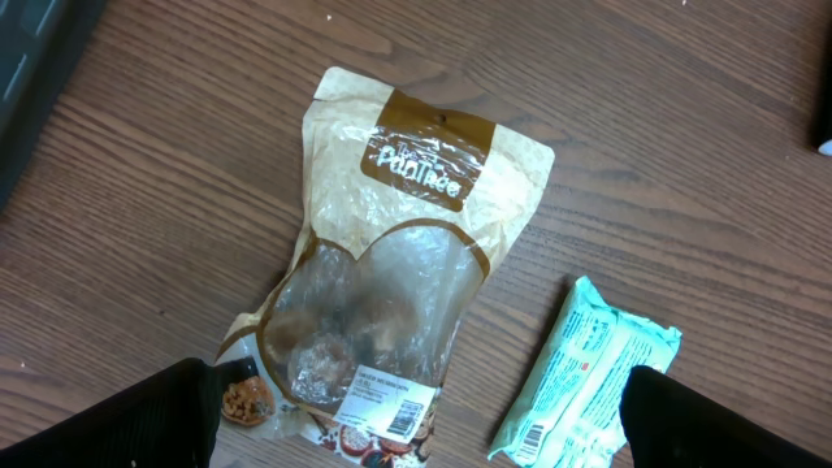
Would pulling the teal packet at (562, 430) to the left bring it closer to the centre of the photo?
yes
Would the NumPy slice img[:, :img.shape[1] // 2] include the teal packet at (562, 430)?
no
